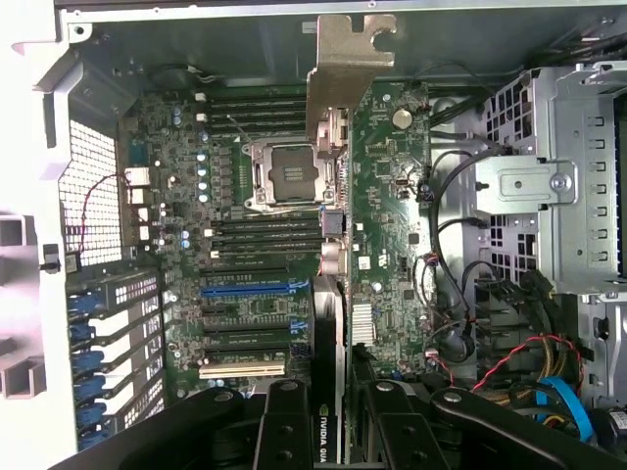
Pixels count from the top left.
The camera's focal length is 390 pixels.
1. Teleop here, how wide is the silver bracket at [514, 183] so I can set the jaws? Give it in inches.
About 1.9in.
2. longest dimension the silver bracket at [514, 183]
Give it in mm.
My estimate is 85mm.
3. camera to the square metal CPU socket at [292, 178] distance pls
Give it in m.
Depth: 0.393m.
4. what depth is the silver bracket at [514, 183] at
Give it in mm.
The depth is 321mm.
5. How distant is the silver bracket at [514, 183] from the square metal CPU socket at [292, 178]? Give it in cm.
They're about 20.4cm apart.
